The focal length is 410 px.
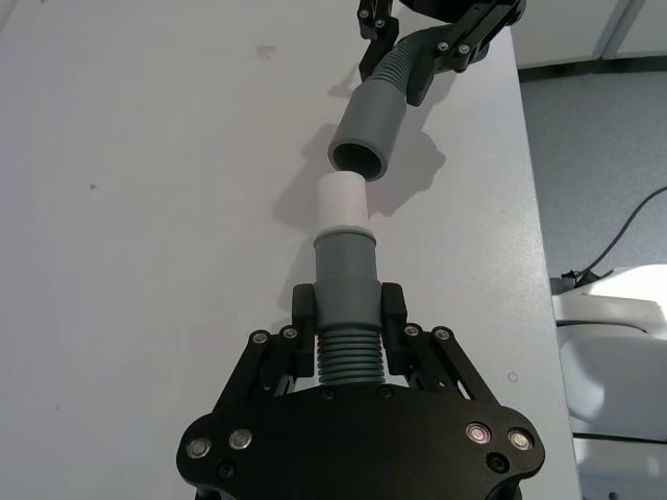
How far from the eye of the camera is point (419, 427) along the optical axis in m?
0.10

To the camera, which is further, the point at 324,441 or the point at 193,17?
the point at 193,17

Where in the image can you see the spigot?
(341,203)

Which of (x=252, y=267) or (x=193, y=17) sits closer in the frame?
(x=252, y=267)

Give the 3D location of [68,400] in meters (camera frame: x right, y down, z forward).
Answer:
(-0.145, 0.082, 0.222)

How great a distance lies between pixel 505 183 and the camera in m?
0.26

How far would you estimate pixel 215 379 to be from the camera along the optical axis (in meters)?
0.23

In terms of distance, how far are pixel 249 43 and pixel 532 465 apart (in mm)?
400

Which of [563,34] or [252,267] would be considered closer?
[252,267]

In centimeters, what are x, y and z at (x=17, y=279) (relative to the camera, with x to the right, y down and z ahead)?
(-20.3, 1.8, 26.1)

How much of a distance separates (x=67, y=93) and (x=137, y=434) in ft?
1.01

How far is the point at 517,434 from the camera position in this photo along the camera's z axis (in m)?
0.10

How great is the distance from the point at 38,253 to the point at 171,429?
0.16m

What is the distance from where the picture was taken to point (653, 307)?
2.037 feet

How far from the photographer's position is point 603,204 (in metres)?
1.01

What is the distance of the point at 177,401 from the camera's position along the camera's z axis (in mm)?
222

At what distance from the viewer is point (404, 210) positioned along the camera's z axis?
0.846 feet

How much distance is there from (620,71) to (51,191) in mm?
1518
